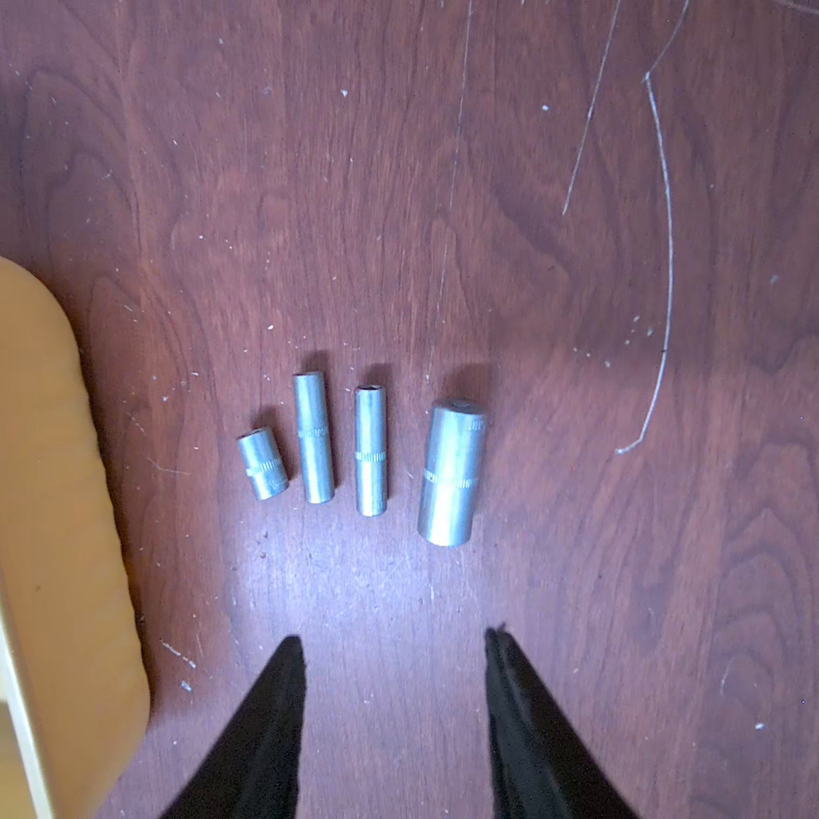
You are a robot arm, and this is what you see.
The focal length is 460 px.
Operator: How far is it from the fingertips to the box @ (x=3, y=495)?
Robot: 141 mm
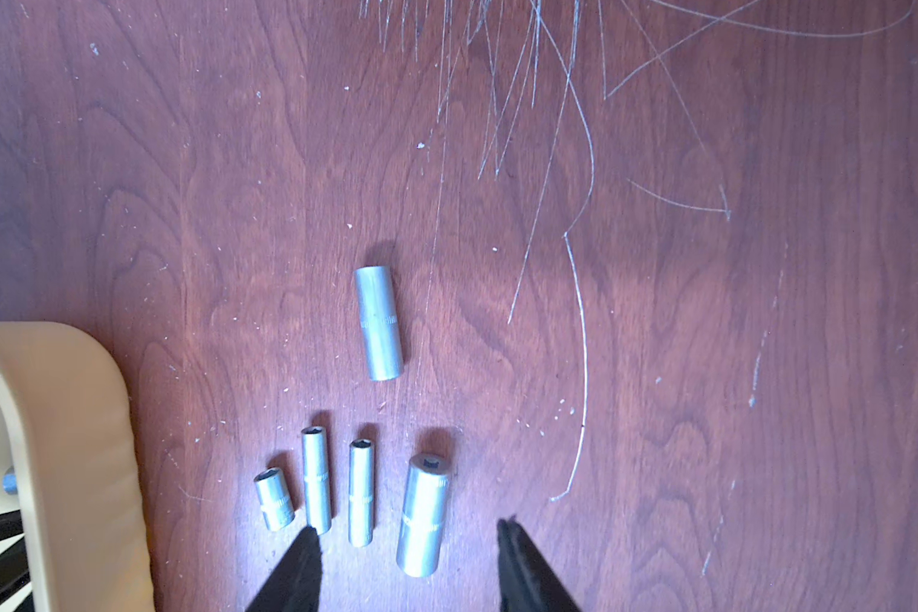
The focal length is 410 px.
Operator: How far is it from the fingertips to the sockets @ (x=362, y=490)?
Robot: 102 mm
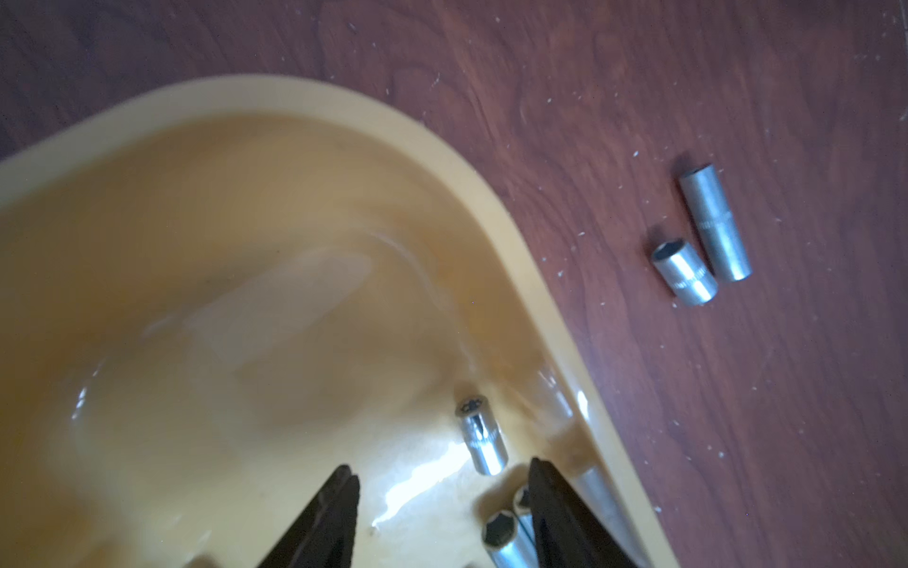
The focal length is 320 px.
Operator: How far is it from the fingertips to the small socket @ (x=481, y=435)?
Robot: 32 mm
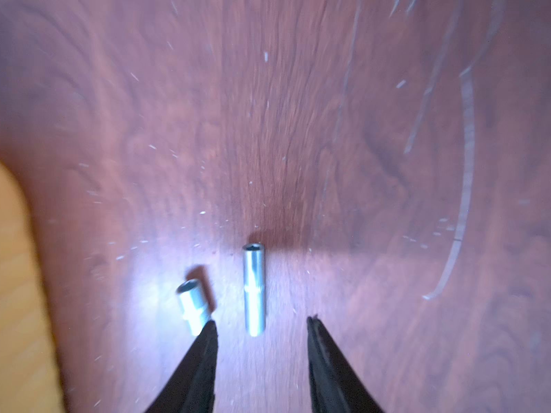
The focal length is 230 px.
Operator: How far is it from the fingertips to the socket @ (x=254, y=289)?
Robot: 32 mm
